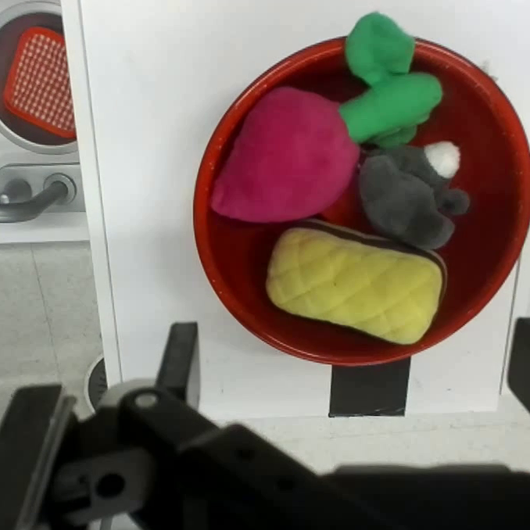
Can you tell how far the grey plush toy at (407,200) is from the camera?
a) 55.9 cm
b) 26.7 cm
b)

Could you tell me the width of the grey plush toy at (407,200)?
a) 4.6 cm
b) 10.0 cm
a)

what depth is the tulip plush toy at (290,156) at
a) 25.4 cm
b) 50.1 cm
a)

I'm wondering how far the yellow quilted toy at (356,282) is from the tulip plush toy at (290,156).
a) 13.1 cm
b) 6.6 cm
b)

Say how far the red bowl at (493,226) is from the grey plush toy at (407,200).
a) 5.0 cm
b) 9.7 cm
a)

